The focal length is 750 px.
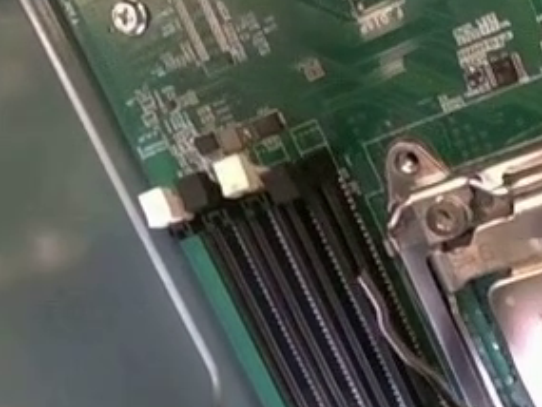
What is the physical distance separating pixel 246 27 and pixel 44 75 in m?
0.047

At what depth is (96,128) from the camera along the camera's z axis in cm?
18.1

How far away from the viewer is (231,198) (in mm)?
160

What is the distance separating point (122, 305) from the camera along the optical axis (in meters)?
0.173

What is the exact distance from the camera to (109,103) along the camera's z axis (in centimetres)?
18.5

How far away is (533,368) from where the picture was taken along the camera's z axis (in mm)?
152

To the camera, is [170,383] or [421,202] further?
[170,383]

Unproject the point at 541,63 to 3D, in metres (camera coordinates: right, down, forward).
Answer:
(0.052, -0.027, 0.139)

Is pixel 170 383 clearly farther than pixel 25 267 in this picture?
Yes

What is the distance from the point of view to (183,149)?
181 millimetres

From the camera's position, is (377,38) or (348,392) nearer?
(377,38)

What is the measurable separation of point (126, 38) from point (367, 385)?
98 mm

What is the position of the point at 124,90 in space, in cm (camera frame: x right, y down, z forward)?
(-3.3, -2.6, 18.2)

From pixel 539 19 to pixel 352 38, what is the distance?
3.8 centimetres

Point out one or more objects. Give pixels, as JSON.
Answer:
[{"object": "thin wire lever", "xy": [409, 354]}]

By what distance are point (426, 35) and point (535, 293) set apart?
0.057 meters

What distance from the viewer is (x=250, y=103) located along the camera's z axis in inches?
6.66

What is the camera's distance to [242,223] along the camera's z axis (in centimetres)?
17.4
